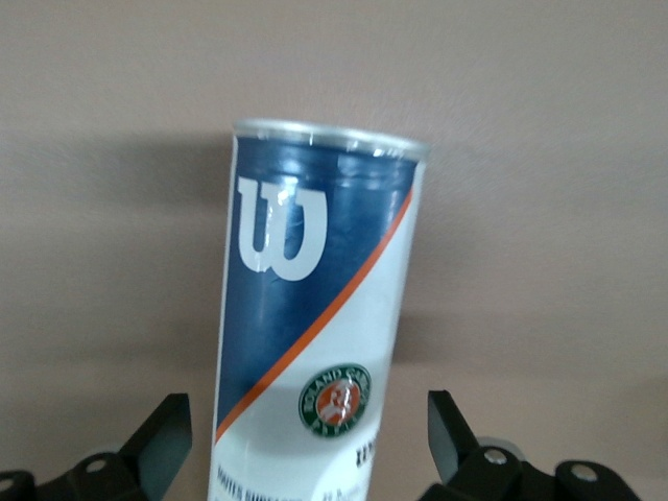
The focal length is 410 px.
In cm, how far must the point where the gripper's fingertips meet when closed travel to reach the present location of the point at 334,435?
2.7

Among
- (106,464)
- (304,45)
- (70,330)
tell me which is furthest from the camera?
(70,330)

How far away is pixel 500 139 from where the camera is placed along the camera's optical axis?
0.186 meters

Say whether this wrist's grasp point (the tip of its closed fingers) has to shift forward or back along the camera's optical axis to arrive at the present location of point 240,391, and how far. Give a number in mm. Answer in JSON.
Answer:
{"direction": "back", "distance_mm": 28}

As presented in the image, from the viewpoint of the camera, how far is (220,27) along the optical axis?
0.175 m

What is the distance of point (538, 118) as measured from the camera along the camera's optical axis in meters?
0.185

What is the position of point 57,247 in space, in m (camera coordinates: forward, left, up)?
(0.194, 0.135, 0.002)

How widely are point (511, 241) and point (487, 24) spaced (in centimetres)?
9.9

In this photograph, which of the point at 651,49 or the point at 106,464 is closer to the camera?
the point at 106,464

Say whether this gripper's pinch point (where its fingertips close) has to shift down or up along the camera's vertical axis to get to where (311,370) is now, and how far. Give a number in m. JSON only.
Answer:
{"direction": "up", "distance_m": 0.022}

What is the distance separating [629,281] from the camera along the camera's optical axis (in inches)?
7.95

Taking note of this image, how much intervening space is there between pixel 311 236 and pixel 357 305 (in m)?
0.027

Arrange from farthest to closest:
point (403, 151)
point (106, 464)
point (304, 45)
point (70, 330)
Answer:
point (70, 330) > point (304, 45) > point (403, 151) > point (106, 464)

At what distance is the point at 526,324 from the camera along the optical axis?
206 mm

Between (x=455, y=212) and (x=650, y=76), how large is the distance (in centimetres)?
10.5

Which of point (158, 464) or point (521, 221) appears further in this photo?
point (521, 221)

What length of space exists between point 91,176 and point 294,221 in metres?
0.125

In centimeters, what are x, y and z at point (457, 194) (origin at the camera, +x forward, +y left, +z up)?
(19.2, -5.7, 2.7)

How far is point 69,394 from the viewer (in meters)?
0.210

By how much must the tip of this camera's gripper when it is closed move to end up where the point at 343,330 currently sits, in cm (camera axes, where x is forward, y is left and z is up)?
(-3.4, -1.3, 3.5)

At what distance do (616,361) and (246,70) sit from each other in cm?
23.6

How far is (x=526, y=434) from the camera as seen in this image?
220 millimetres

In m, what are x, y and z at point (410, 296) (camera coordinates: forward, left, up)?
(0.202, -0.037, -0.022)

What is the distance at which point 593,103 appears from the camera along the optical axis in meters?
0.184

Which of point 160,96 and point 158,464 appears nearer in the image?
point 158,464

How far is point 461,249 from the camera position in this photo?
0.647 feet
